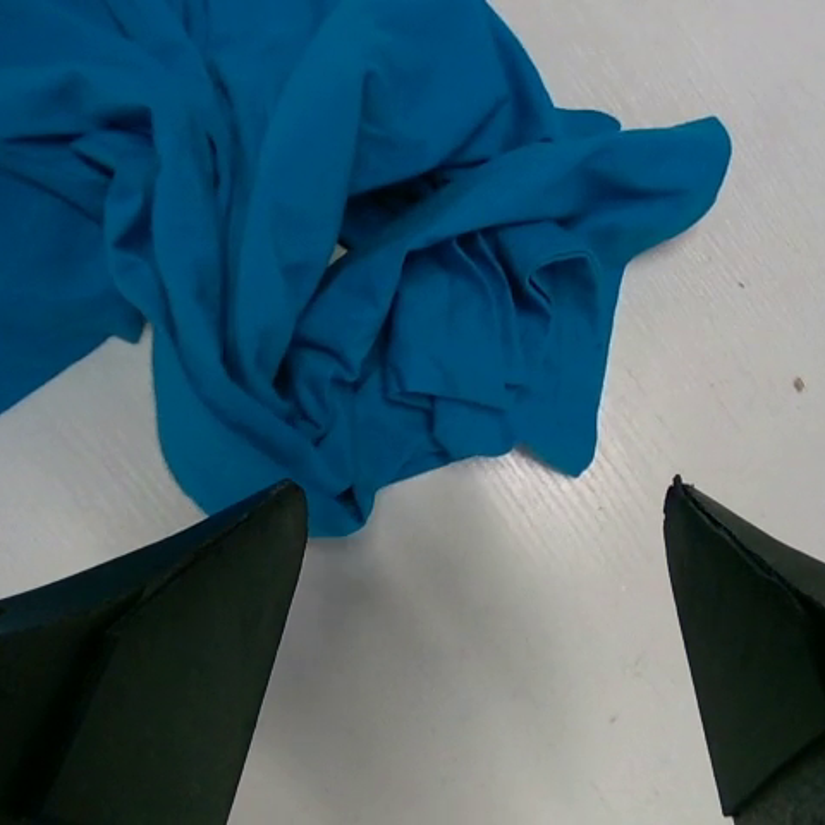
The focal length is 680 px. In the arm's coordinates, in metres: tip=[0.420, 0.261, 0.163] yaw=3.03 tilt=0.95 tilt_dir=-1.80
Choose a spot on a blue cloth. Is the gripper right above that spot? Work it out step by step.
Blue cloth: pixel (174, 158)
Going straight down, the gripper lands at: (442, 476)
Gap right in the picture ≈ -0.090 m
Gap up in the picture ≈ 0.101 m
Picture right, in the arm's axes = (cos(yaw), sin(yaw)) = (cos(3.03), sin(3.03)) = (-0.994, 0.111)
Picture up, in the arm's axes = (-sin(yaw), cos(yaw)) = (-0.111, -0.994)
Move = gap right × picture right + gap up × picture up = -0.090 × (-0.994, 0.111) + 0.101 × (-0.111, -0.994) = (0.078, -0.110) m
New position = tip + move = (0.420, 0.261) + (0.078, -0.110) = (0.498, 0.151) m
Length of the move = √(0.078² + (-0.110)²) = 0.135 m
Lined up (within 0.02 m)? 0.135 ≥ 0.02, so no
